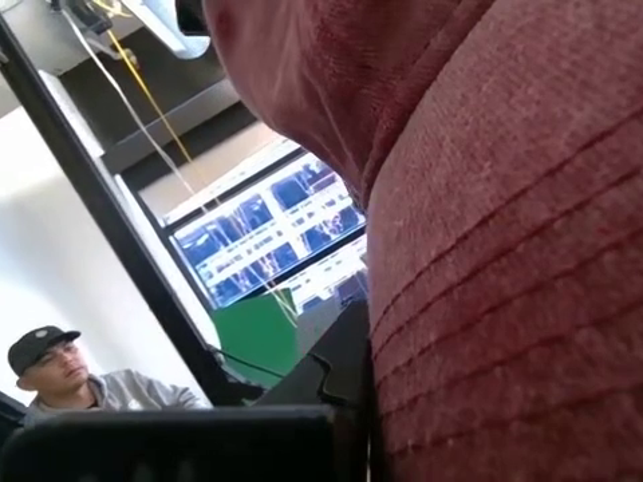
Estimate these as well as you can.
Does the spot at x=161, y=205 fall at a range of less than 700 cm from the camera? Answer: yes
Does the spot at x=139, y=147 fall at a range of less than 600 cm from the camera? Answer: yes
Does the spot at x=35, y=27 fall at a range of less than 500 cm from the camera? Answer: yes
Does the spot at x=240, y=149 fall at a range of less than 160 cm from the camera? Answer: no
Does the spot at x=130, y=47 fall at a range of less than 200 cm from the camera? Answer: no
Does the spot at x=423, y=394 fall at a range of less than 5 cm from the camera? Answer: no
